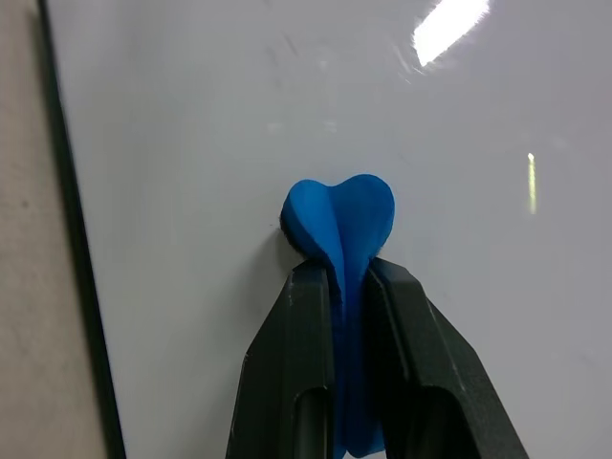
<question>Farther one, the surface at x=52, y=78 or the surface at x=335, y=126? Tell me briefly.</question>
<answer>The surface at x=52, y=78 is deeper.</answer>
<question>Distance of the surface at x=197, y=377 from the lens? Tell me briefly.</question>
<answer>About 11.0 centimeters from the camera.</answer>
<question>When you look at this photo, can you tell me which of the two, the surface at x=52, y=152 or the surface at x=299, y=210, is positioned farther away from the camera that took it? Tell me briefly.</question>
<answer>It's the surface at x=52, y=152.</answer>
